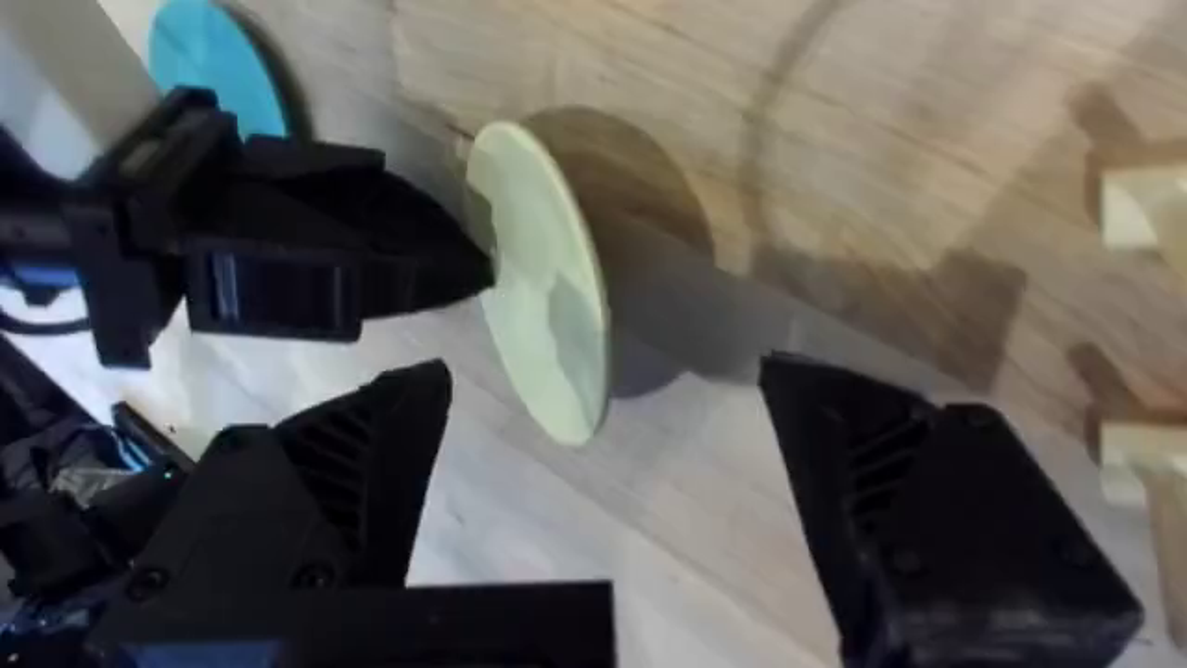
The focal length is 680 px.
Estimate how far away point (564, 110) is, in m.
0.240
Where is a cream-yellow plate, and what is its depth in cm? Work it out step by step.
Location: (546, 308)
Edge pixels: (504, 122), (576, 443)
Size in pixels = sqrt((576 - 504)**2 + (443 - 122)**2) = 329 px
Physical size ~ 11.3 cm
Distance from the camera = focal length * physical size / size in pixels = 680 * 11.3 / 329 = 23.4 cm
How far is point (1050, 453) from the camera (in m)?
0.194
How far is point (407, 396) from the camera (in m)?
0.167
